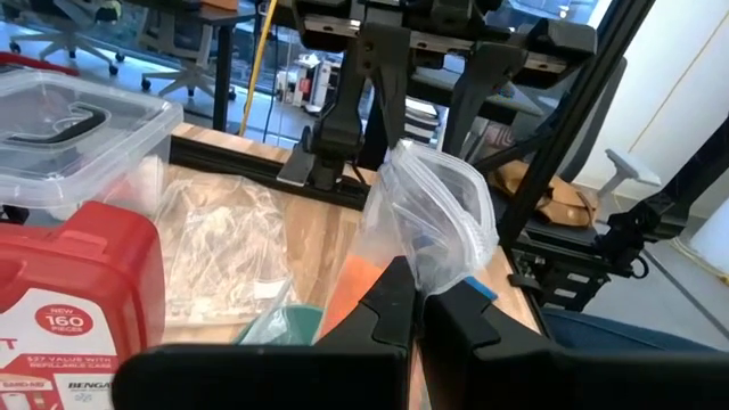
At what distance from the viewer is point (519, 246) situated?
2.371 feet

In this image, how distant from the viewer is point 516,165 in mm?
1465

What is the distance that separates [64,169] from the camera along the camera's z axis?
31.8 cm

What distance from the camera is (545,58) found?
22.9 centimetres

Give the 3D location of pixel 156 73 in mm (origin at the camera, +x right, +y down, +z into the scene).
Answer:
(-1658, -1062, 2864)

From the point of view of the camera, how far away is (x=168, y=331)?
0.38m

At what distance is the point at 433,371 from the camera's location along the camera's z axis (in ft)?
0.26

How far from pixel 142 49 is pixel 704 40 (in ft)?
12.84

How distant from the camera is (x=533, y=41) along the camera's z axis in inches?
8.67

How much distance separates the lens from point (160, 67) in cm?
303.8

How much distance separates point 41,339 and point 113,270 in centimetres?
6.0

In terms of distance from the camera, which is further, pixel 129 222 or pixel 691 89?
pixel 691 89

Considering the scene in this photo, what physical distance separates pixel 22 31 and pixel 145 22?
125.0cm

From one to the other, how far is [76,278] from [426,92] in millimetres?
892

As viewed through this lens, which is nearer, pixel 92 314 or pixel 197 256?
pixel 92 314

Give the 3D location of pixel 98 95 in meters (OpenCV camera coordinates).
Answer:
(-0.337, -0.142, 0.456)

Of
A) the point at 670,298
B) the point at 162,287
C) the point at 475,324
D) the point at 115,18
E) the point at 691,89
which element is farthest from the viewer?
the point at 115,18
